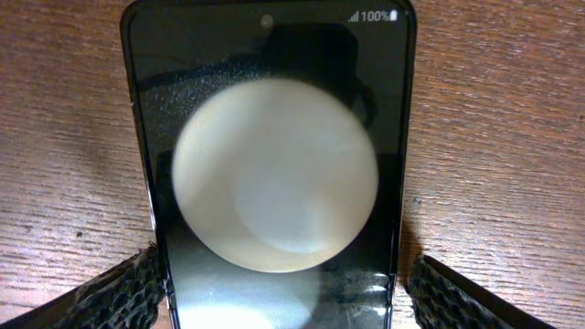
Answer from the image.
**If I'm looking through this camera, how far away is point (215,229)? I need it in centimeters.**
8.5 centimeters

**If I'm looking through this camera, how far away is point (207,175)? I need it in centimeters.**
8.1 centimeters

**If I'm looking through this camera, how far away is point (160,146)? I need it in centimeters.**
8.3 centimeters

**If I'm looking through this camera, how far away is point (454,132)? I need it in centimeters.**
8.8 centimeters

